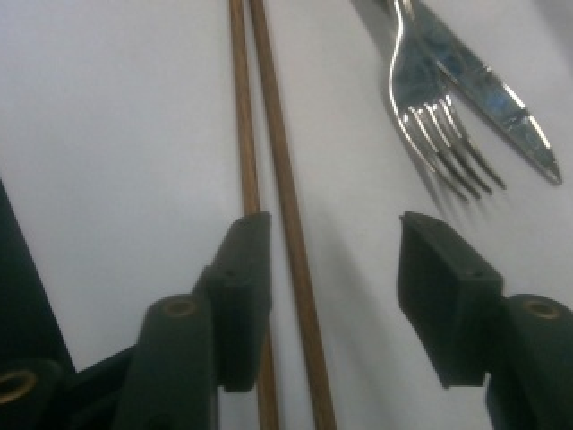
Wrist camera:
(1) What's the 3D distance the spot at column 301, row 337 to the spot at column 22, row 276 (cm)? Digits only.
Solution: 10.1
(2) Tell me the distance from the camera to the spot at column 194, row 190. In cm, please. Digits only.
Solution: 14.3
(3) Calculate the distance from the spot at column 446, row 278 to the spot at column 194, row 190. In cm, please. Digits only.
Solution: 9.7
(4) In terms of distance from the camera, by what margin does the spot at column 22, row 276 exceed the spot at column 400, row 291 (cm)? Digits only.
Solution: 4.0
